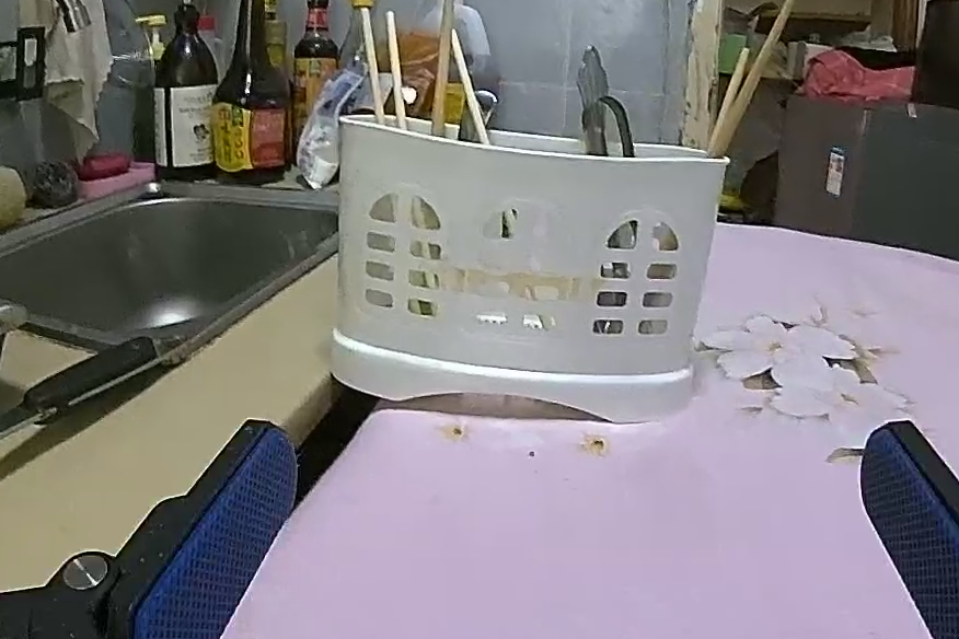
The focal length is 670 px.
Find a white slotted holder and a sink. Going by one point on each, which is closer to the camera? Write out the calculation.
White slotted holder: pixel (526, 280), depth ≈ 29.8 cm
Sink: pixel (153, 264), depth ≈ 67.3 cm
Comparison: 29.8 < 67.3
Closer to the camera: white slotted holder
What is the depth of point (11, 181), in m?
0.513
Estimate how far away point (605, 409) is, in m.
0.316
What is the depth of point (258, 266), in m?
0.698
